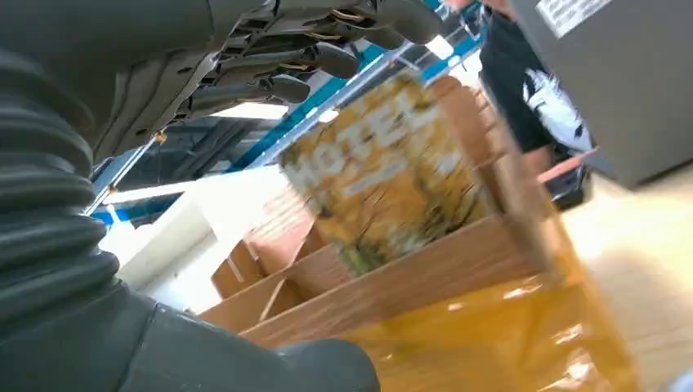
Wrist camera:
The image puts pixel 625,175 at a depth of 28 cm.
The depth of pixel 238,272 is 30 cm.
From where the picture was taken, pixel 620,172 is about 28 cm away.
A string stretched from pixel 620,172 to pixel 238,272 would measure 32 cm.
